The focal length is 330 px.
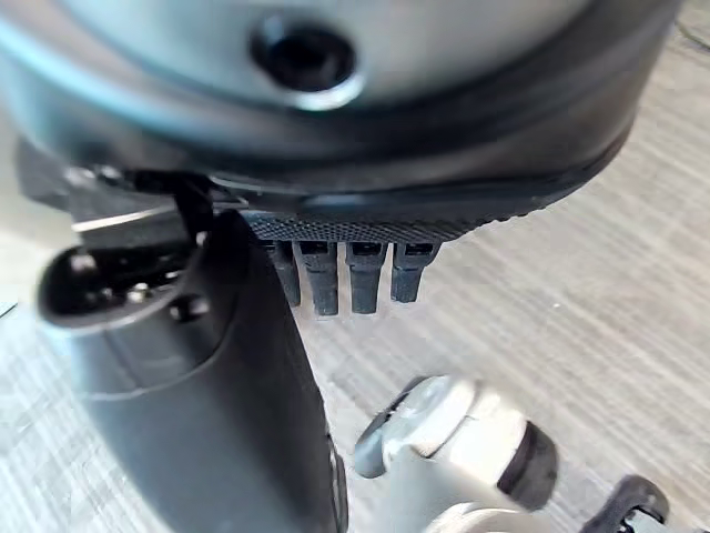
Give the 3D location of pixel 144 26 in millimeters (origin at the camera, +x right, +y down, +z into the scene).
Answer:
(-28, -34, 45)

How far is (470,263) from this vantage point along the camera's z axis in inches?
24.12

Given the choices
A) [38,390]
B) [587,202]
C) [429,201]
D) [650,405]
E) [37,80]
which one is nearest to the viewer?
[37,80]

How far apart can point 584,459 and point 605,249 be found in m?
0.344

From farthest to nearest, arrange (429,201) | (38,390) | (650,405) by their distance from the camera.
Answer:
1. (38,390)
2. (650,405)
3. (429,201)

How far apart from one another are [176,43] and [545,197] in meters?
0.071

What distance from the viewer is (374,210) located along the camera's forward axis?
0.206 feet

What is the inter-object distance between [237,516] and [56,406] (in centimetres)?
91.2

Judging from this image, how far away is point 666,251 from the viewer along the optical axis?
559mm

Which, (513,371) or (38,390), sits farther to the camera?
(38,390)

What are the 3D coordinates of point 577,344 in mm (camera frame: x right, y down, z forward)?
(368, 110, 552)

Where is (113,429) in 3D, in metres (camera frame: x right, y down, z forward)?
(-0.038, 0.024, 0.053)

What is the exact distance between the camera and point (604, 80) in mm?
47

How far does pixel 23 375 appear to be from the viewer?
74.3 centimetres

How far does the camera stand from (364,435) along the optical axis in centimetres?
57.6

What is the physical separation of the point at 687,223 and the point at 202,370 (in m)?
0.786

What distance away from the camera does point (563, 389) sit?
542mm

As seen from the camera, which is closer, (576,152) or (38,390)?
(576,152)

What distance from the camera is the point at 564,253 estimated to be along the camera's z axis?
587mm

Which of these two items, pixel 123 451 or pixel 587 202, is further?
pixel 587 202

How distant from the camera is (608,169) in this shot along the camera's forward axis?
0.607 m

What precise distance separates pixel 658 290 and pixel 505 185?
0.678 metres

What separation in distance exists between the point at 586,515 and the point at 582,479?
0.167 ft
